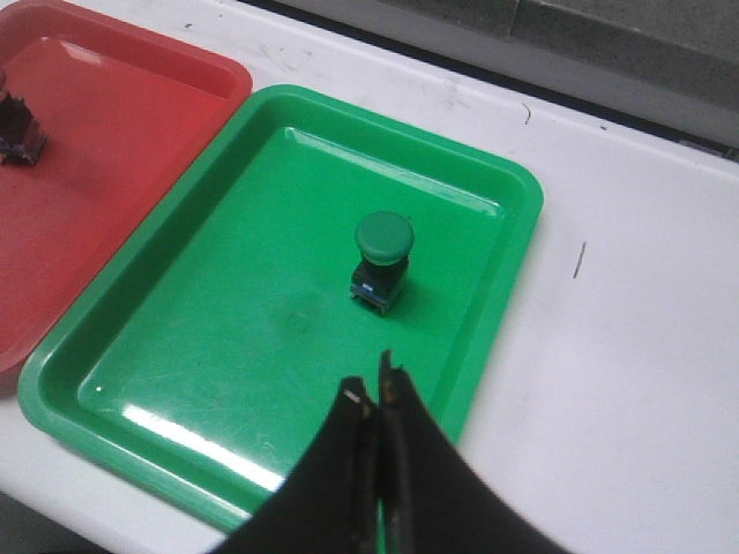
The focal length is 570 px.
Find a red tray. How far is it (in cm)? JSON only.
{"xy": [129, 100], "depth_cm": 51.1}
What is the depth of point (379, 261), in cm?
35.3
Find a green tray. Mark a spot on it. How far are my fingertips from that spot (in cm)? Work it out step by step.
Where the fingertips would meet: pixel (380, 419), depth ≈ 11.7 cm
Green tray: pixel (191, 372), depth ≈ 37.8 cm
Ahead = object depth - fingertip depth = 37.8 - 11.7 = 26.1 cm
Right of the fingertips ≈ -11.9 cm
Down from the fingertips ≈ 4.0 cm
Straight-line distance = sqrt(ahead^2 + right^2 + down^2) = sqrt(26.1^2 + (-11.9)^2 + 4.0^2) = 29.0 cm
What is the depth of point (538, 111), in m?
0.537
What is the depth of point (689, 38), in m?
0.452
